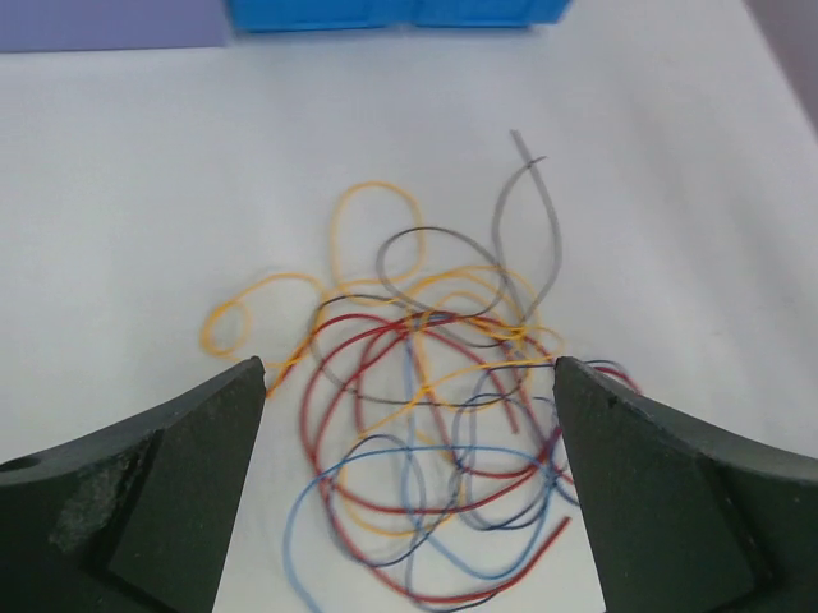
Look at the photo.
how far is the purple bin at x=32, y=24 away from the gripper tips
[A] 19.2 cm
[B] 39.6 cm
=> [B] 39.6 cm
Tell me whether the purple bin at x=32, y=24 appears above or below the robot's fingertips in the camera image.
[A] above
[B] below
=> [A] above
